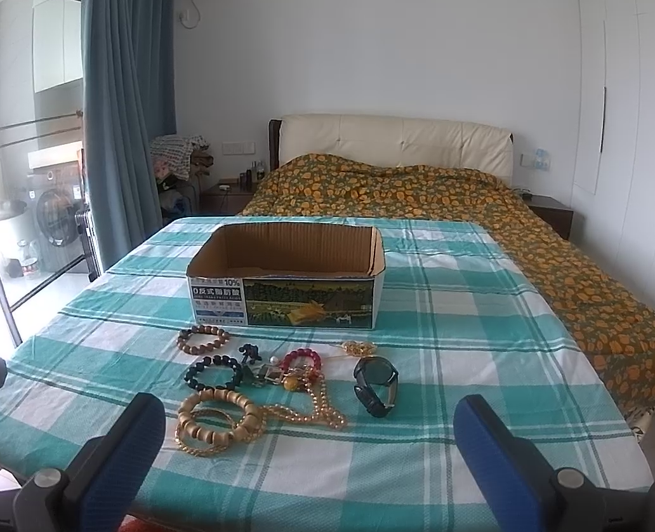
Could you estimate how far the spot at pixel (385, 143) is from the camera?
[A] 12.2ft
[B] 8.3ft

[B]

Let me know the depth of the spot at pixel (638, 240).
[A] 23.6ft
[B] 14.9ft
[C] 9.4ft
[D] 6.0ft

[D]

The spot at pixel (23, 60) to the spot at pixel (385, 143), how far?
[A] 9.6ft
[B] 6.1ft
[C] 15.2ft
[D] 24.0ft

[A]

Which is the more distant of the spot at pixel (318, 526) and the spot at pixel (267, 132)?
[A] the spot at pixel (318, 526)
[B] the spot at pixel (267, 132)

[B]

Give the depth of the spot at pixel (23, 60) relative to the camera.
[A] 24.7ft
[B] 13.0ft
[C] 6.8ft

[C]

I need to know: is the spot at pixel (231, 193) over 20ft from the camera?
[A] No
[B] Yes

[A]

